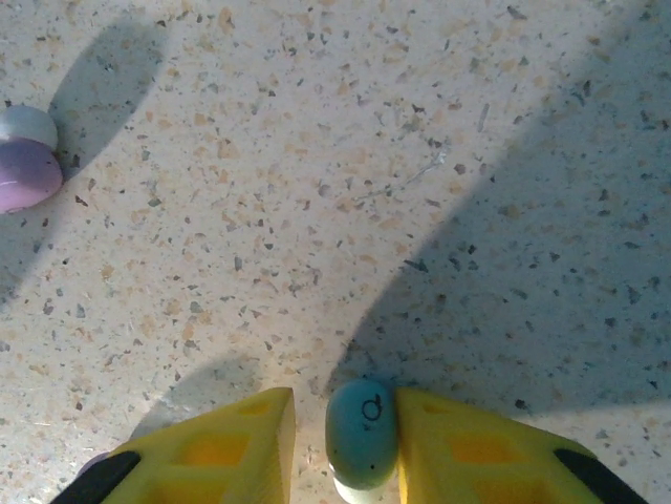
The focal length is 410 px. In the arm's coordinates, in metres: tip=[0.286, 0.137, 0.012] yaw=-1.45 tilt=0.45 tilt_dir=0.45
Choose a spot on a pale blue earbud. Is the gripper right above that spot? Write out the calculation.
Pale blue earbud: pixel (362, 424)
Where the gripper would land: (343, 408)
Error right in the picture: about 0.005 m
Error up in the picture: about 0.000 m
Picture right, in the arm's axes = (cos(yaw), sin(yaw)) = (cos(-1.45), sin(-1.45)) = (0.121, -0.993)
Picture up, in the arm's axes = (-sin(yaw), cos(yaw)) = (0.993, 0.121)
Move = error right * picture right + error up * picture up = 0.005 * (0.121, -0.993) + 0.000 * (0.993, 0.121) = (0.001, -0.005) m
New position = tip + move = (0.286, 0.137) + (0.001, -0.005) = (0.287, 0.132) m
Distance to move = sqrt(0.001^2 + (-0.005)^2) = 0.005 m
Lined up (within 0.02 m)? 0.005 < 0.02, so yes
